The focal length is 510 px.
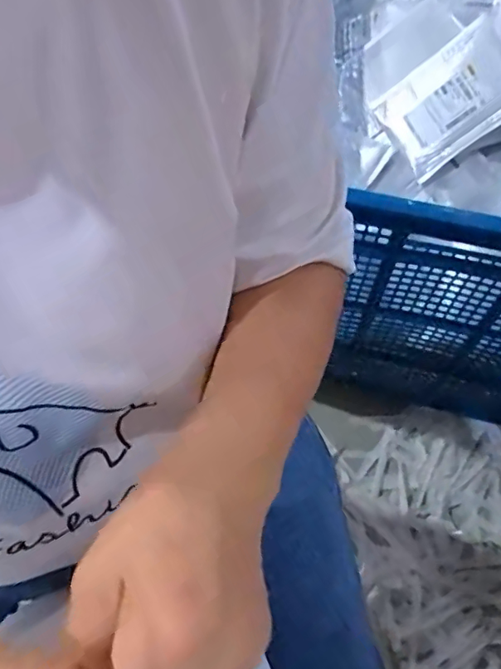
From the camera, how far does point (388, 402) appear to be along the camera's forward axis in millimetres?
1031

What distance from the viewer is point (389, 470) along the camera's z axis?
1.011 meters

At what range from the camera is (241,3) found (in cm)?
20.4

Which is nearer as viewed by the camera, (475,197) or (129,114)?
(129,114)

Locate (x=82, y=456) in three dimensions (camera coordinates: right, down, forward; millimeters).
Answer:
(-100, 73, 307)

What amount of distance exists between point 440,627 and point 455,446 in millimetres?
326

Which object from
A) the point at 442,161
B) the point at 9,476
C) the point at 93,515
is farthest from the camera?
the point at 442,161

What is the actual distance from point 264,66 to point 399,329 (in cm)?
66.5

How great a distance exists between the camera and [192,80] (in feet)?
0.677

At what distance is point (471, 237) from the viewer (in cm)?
62.7

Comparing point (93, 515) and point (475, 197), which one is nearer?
point (93, 515)

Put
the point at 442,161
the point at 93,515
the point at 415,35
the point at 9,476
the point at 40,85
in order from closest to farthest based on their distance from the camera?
1. the point at 40,85
2. the point at 9,476
3. the point at 93,515
4. the point at 442,161
5. the point at 415,35

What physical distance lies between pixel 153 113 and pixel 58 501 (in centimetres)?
22.0

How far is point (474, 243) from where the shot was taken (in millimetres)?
629

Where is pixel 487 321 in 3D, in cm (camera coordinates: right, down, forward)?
(35.7, -1.9, 77.0)

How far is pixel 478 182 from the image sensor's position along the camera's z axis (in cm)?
86.4

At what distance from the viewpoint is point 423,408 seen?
1.040 metres

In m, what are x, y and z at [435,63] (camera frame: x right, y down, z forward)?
(0.305, -0.446, 0.855)

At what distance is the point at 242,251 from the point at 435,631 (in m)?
0.891

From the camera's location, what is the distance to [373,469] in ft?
3.335

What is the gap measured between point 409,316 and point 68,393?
0.653m

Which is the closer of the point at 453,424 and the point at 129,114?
the point at 129,114

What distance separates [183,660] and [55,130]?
191mm
